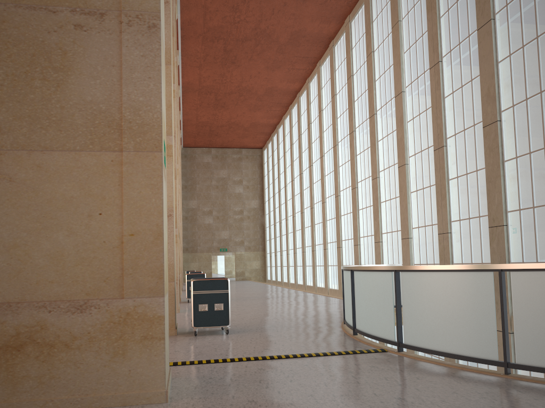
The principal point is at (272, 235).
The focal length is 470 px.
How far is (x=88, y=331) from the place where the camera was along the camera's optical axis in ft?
21.0

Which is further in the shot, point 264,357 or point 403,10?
point 403,10

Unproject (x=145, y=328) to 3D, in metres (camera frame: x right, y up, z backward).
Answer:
(-1.77, -1.30, -6.54)

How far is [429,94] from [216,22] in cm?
1588

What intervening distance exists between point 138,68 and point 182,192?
5437 cm

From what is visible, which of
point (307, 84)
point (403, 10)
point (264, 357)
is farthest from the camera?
point (307, 84)

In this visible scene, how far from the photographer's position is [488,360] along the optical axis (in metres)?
7.67

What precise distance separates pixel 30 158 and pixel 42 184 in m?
0.40

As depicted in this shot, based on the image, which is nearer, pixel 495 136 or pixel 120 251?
pixel 120 251

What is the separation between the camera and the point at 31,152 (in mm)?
6455

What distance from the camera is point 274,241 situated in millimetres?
54806

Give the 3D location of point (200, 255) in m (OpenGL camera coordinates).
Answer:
(-9.20, -2.68, -60.05)

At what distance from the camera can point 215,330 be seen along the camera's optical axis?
13.8 meters

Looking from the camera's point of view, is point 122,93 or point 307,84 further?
point 307,84

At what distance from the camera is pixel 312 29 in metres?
31.1

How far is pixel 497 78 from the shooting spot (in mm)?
15767

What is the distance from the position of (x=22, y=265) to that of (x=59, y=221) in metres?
0.75

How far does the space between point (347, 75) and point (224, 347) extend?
23.5 m

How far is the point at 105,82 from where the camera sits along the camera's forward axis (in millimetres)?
6702

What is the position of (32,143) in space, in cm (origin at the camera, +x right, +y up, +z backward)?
(-329, 126, -646)

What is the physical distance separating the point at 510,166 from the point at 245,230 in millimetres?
47411

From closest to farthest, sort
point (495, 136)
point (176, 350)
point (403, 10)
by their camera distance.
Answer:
point (176, 350)
point (495, 136)
point (403, 10)

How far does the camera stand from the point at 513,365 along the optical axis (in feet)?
24.1
